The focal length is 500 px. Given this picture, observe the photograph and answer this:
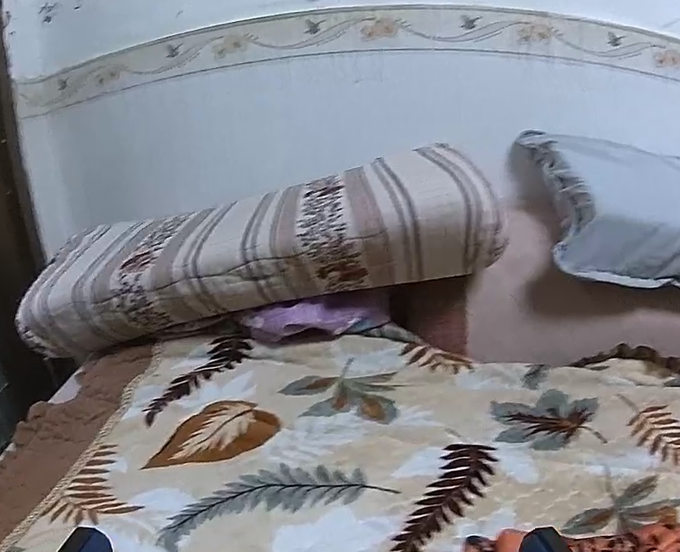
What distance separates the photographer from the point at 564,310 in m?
0.719

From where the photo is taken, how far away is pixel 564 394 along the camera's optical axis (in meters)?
0.641

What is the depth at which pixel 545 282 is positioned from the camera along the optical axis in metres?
0.729

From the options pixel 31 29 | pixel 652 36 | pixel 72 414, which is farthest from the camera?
pixel 31 29

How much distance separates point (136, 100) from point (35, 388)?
71.3 cm

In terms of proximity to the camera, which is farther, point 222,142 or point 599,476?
point 222,142

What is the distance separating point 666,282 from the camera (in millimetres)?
646

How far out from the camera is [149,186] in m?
1.086

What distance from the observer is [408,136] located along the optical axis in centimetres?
97.7

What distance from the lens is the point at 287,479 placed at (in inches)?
19.66

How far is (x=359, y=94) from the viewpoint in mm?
962

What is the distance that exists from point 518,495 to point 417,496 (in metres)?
0.112

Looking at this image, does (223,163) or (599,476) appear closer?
(599,476)

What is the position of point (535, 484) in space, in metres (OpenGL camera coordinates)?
(0.220, -0.218, -0.485)

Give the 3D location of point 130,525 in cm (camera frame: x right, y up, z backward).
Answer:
(-21.8, -24.9, -43.5)

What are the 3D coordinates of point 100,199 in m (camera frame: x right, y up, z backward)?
(-0.570, 0.209, -1.112)

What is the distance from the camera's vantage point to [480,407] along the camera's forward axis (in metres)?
0.627

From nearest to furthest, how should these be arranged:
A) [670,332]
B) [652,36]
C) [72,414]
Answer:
[72,414]
[670,332]
[652,36]

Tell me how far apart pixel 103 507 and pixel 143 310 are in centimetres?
29.7

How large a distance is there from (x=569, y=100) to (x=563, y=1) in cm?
21.7

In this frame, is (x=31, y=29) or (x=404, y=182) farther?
(x=31, y=29)

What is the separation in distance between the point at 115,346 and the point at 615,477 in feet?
2.495

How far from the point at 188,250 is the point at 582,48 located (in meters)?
0.843
